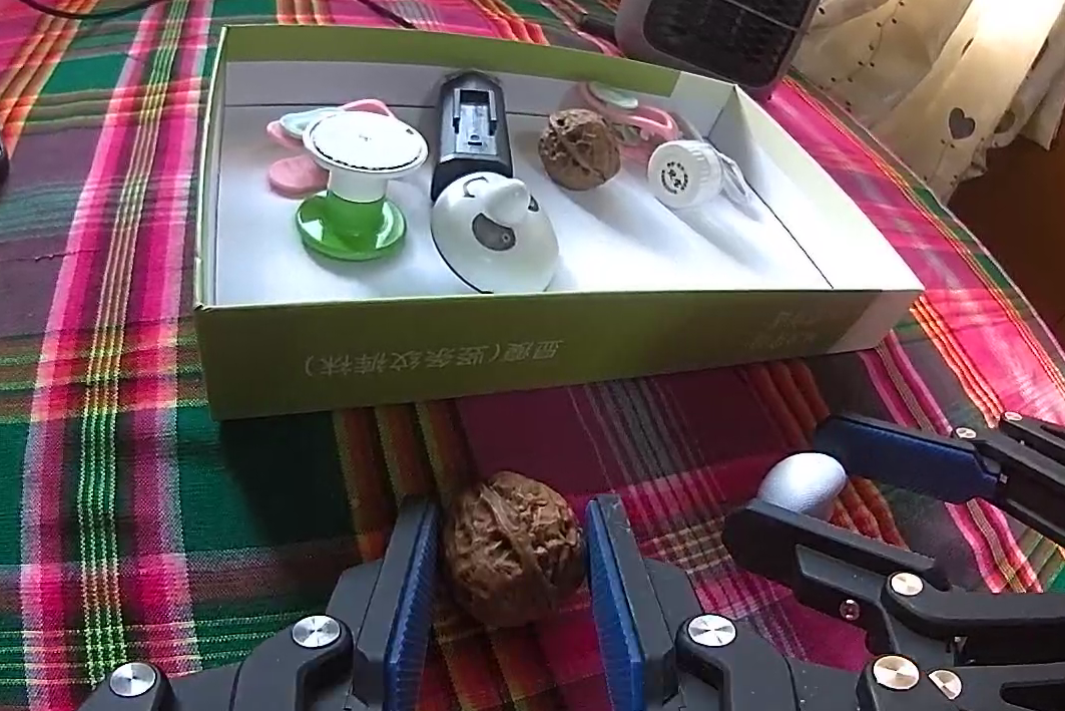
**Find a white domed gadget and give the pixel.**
x=496, y=233

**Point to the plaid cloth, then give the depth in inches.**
x=10, y=478, 4.1 in

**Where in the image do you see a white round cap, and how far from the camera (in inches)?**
x=676, y=169, 9.0 in

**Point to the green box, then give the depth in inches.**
x=511, y=358, 5.6 in

